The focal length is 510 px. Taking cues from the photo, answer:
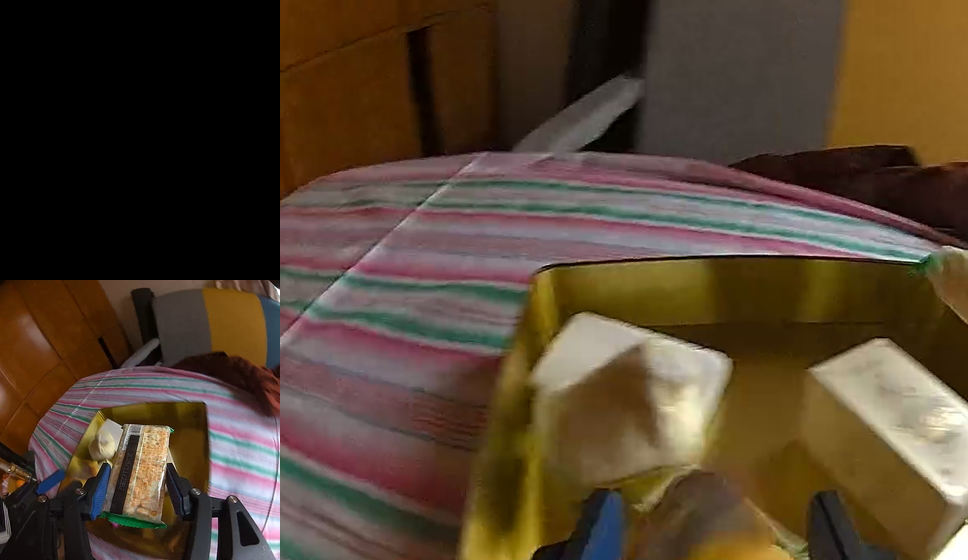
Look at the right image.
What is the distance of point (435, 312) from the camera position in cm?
36.6

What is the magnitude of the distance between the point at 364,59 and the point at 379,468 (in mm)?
911

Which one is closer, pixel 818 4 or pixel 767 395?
pixel 767 395

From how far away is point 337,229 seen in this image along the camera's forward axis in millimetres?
502

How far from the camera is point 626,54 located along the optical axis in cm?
103.4

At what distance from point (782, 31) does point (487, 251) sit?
0.739m

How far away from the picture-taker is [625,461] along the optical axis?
0.680 ft

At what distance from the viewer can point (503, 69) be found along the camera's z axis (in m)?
1.365

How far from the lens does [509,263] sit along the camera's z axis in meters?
0.413

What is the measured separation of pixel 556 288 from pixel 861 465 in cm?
20.2

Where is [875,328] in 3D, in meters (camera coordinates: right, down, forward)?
(0.171, 0.030, 0.318)

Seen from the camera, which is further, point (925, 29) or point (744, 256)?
point (925, 29)

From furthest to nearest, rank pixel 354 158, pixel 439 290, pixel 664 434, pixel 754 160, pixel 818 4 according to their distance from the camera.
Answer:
1. pixel 354 158
2. pixel 818 4
3. pixel 754 160
4. pixel 439 290
5. pixel 664 434

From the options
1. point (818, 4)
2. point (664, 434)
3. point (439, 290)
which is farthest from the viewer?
point (818, 4)

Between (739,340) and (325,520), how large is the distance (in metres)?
0.273

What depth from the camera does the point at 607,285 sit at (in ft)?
1.037

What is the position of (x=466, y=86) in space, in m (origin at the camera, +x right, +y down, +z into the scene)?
(-0.411, -0.502, 1.206)

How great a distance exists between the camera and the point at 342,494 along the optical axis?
9.35 inches

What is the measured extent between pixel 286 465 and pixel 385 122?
898 millimetres

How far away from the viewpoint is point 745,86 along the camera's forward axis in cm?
92.2

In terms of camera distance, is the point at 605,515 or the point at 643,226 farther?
the point at 643,226

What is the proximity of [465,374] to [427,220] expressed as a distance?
0.785 ft

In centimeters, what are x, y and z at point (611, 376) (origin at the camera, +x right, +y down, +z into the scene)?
(-0.6, 4.2, 21.8)
